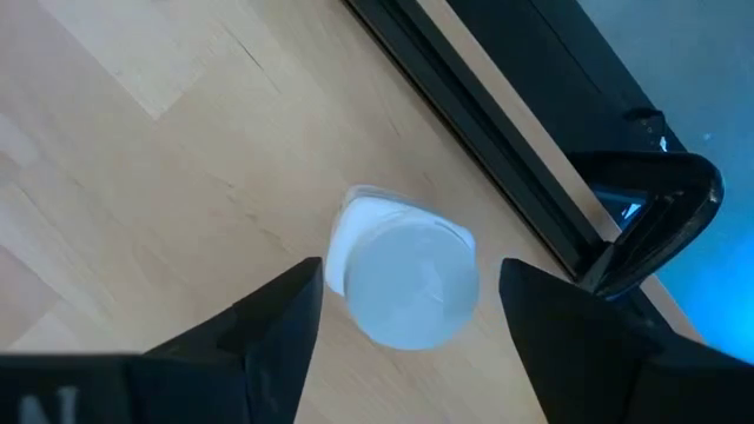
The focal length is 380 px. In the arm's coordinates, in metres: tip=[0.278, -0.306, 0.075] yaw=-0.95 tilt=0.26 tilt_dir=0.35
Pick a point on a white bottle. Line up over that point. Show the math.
White bottle: pixel (402, 270)
Going straight down, the gripper lands at: (414, 274)
Error right in the picture ≈ -0.003 m
Error up in the picture ≈ 0.002 m
Picture right, in the arm's axes = (cos(yaw), sin(yaw)) = (cos(-0.95), sin(-0.95)) = (0.582, -0.813)
Picture up, in the arm's axes = (-sin(yaw), cos(yaw)) = (0.813, 0.582)
Move = error right · picture right + error up · picture up = -0.003 · (0.582, -0.813) + 0.002 · (0.813, 0.582) = (0.000, 0.004) m
Target = tip + move = (0.278, -0.306) + (0.000, 0.004) = (0.278, -0.302) m
Distance to move = √(0.000² + 0.004²) = 0.004 m
Lined up already (within 0.02 m)? 0.004 < 0.02, so yes
